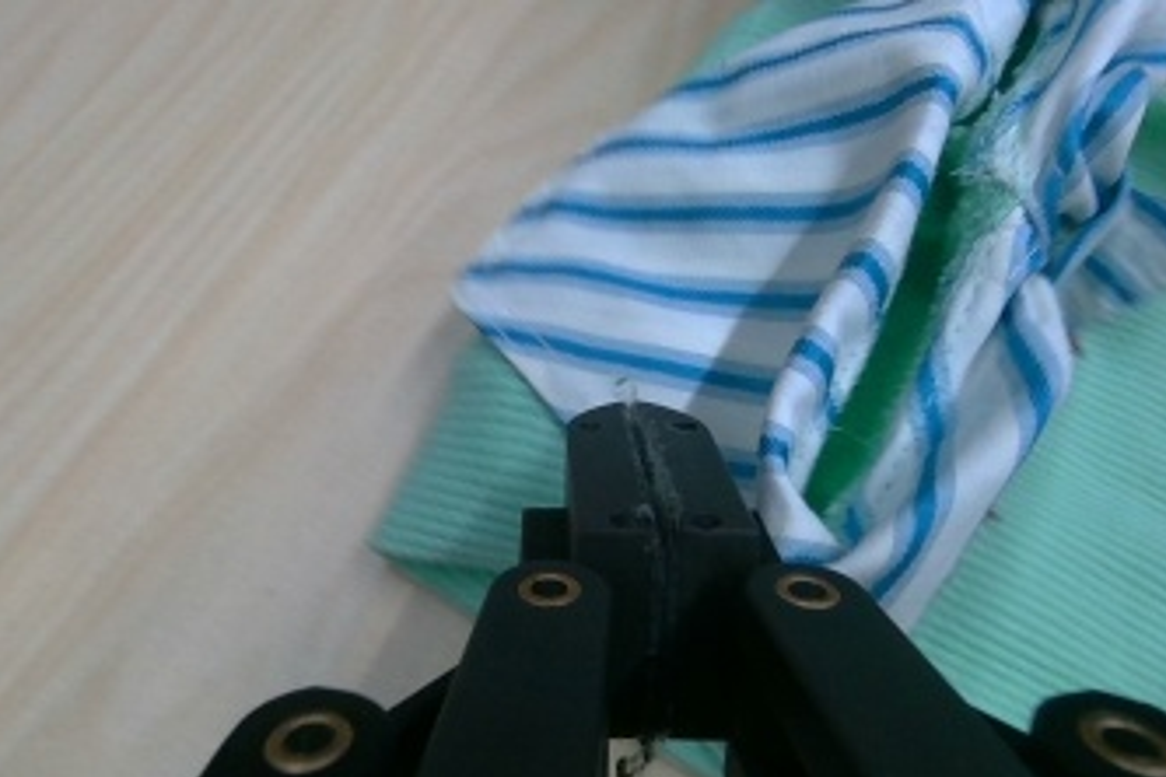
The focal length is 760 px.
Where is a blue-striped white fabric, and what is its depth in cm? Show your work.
Pixel: (684, 281)
Edge pixels: (709, 75), (1066, 385)
Apparent size = √((1066 - 709)² + (385 - 75)²) = 473 px
Actual size ≈ 8.4 cm
Depth = focal length × actual size / apparent size = 760 × 8.4 / 473 = 13.5 cm
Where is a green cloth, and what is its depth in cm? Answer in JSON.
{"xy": [1122, 589], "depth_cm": 13.7}
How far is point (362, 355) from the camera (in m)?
0.16
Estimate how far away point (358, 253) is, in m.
0.17
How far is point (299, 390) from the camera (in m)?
0.15
